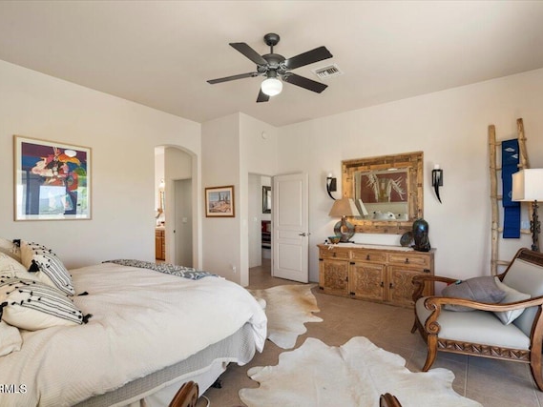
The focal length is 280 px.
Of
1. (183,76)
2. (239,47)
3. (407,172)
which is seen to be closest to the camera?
(239,47)

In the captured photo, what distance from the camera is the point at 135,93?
4.00 m

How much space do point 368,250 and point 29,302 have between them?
386 cm

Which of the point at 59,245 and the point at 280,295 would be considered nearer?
the point at 59,245

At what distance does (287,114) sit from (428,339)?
12.8ft

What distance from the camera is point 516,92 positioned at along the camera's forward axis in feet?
11.8

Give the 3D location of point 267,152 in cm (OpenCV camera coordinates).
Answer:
(-8, -101, 556)

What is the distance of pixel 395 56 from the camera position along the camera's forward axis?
3123mm

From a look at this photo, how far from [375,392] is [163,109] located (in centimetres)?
469

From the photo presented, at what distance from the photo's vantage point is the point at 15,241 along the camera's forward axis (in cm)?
238

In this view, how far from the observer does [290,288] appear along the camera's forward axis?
4.82 meters

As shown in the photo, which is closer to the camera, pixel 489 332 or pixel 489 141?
pixel 489 332

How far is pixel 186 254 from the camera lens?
250 inches

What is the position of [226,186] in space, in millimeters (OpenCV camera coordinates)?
(-811, -308, 4986)

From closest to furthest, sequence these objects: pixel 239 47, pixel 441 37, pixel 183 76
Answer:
pixel 239 47, pixel 441 37, pixel 183 76

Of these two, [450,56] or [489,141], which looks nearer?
[450,56]

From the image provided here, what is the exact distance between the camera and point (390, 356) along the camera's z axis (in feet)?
8.49

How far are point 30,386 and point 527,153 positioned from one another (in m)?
4.99

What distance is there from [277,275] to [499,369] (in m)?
3.67

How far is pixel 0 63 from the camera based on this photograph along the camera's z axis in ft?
10.0

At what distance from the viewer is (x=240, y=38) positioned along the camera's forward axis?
2.73 meters

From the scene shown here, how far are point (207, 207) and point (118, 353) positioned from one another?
3941 mm

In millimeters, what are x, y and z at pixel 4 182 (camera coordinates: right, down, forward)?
(-3027, -238, 3068)
